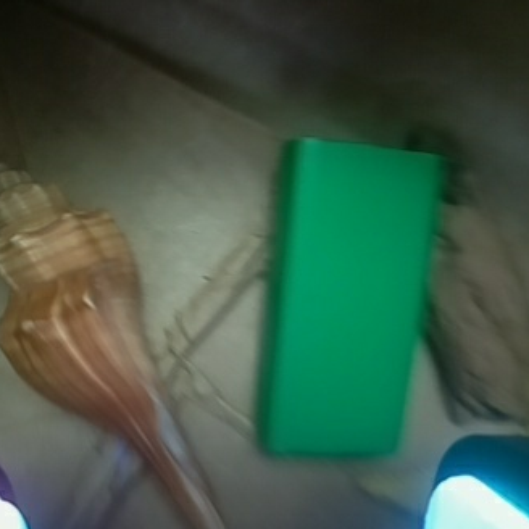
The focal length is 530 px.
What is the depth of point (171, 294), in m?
0.12
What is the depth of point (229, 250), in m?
0.12
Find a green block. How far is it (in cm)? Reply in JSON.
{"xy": [358, 204], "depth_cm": 10.0}
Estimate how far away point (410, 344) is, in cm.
10.4
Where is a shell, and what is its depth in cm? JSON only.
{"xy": [71, 337], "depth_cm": 8.8}
